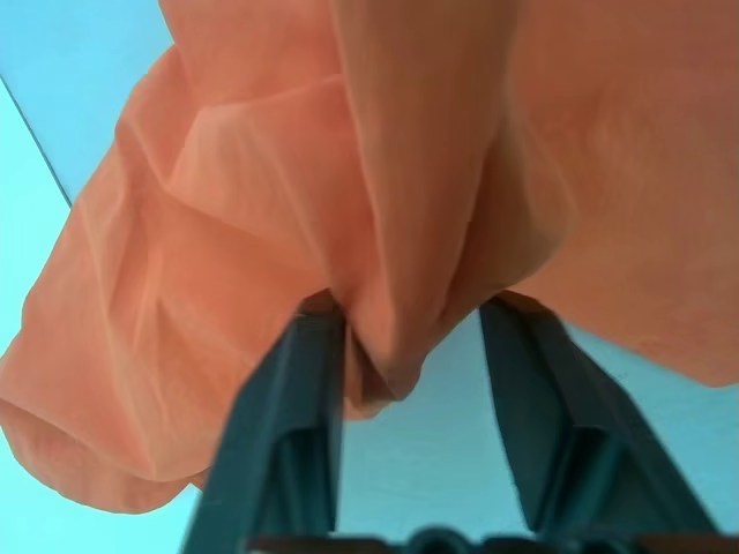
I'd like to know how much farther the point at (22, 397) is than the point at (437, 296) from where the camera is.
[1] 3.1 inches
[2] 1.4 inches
[1]
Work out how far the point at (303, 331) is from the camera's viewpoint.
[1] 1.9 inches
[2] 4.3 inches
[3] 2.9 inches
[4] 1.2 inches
[3]
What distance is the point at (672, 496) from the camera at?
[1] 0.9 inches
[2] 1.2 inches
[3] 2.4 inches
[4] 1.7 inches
[3]
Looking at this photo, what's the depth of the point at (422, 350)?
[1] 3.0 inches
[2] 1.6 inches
[1]
